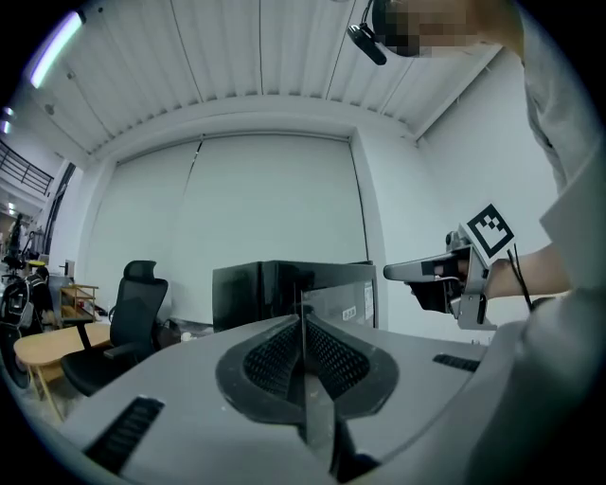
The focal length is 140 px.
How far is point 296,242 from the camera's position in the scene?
46.36 inches

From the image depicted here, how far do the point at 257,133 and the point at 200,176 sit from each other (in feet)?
2.62

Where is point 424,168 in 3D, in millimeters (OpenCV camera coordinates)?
(1569, -972, 1387)

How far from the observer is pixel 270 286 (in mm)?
173

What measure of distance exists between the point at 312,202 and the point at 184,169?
56.94 inches

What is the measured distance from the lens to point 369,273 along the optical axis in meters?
0.33

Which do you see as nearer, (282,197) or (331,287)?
(331,287)

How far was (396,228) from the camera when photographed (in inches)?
43.42

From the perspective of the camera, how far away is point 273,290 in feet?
0.55

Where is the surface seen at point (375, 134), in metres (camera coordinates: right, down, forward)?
(0.867, -1.309, 1.356)

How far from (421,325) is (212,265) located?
73.44 inches

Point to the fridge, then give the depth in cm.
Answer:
(284, 289), 16.8 cm

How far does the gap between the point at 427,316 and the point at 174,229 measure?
243.3 centimetres

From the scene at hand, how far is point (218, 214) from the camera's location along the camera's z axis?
113.8 centimetres

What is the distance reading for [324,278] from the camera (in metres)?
0.18

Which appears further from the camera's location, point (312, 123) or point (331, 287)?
point (312, 123)

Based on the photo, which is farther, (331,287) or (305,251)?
(305,251)

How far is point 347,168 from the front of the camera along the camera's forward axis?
1.41 meters
